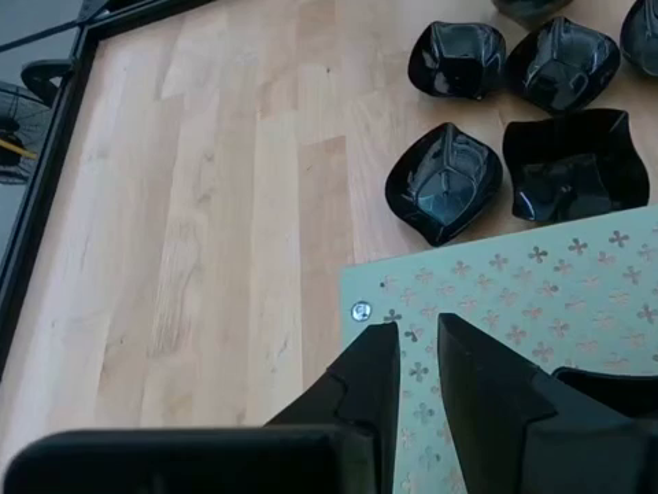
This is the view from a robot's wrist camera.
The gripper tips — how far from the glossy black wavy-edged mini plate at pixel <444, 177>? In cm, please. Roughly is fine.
About 25 centimeters straight-line.
